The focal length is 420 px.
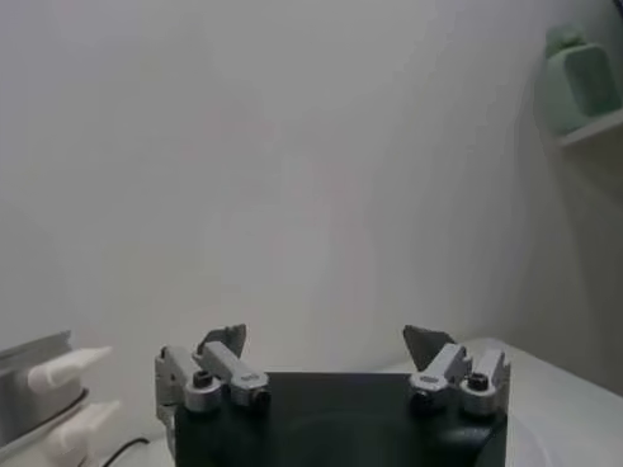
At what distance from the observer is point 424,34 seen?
69.4 cm

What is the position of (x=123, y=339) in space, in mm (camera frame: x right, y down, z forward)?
(-298, 168, 651)

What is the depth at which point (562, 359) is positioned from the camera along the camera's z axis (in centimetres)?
70.1

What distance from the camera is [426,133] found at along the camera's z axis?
2.266 feet

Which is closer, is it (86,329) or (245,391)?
(245,391)

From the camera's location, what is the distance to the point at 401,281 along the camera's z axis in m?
0.684

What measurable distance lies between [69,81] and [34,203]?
198mm

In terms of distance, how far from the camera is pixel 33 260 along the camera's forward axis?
0.637 m

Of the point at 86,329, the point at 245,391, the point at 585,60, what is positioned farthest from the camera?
the point at 585,60

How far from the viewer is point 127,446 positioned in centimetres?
63.9

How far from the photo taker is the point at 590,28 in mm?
728

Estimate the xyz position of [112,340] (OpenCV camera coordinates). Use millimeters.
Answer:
(-315, 169, 649)

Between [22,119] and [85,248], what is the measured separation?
0.724 ft

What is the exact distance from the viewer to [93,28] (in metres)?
0.653

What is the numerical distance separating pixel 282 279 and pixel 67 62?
18.94 inches

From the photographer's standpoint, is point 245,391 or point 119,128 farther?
point 119,128

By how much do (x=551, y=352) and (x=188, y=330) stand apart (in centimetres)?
60.4

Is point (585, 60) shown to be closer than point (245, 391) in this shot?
No

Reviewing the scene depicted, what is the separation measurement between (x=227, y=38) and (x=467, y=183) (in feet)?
1.499

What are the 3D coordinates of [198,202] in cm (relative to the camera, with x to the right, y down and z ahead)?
(-18.0, -4.9, 65.9)

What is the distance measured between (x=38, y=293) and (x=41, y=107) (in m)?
0.291

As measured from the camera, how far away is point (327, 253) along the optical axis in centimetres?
67.5

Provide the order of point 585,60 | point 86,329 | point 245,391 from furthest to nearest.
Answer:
1. point 585,60
2. point 86,329
3. point 245,391
